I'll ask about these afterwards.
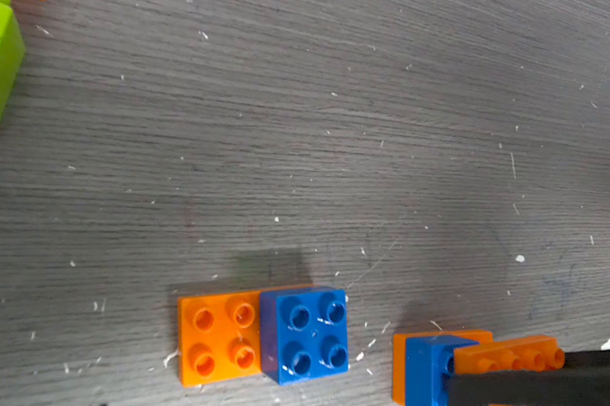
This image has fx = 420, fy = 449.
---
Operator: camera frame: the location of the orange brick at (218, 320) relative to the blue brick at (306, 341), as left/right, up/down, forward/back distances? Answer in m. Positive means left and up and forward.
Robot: (+0.035, +0.006, +0.005)
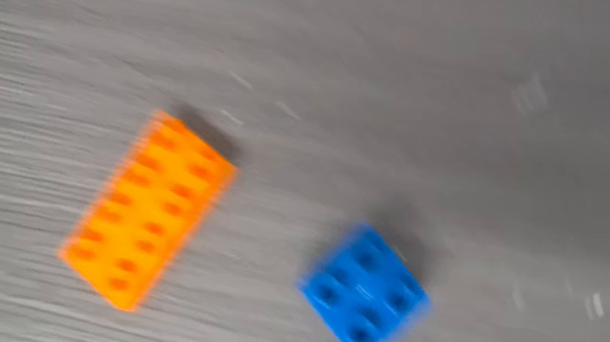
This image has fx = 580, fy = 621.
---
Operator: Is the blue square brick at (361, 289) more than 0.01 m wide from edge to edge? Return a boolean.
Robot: True
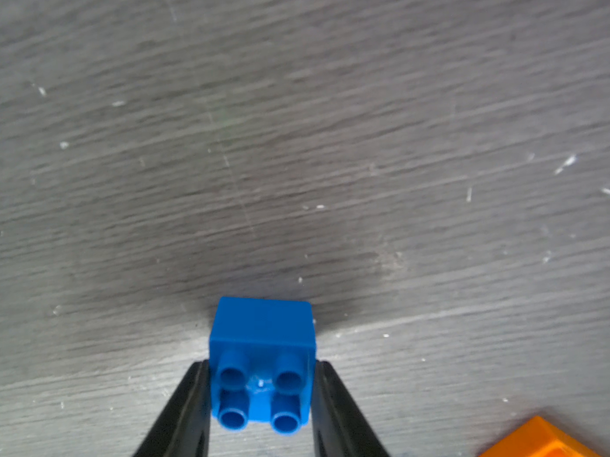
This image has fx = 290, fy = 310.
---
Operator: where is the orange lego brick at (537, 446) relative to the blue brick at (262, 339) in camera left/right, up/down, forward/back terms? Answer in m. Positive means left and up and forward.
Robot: (-0.100, -0.046, +0.021)
